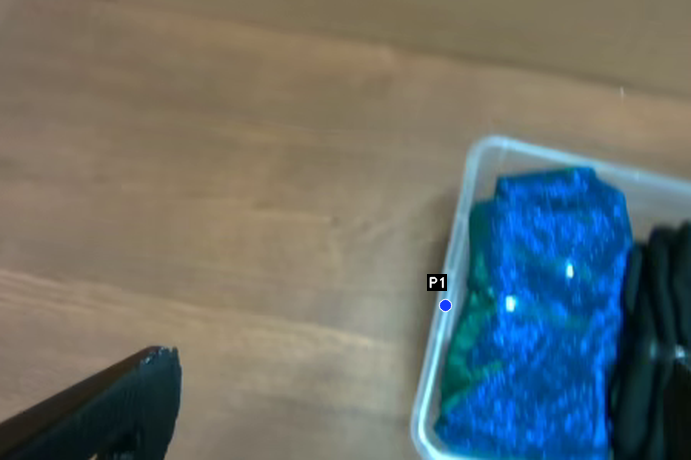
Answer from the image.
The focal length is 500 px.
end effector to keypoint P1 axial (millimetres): 250
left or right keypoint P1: right
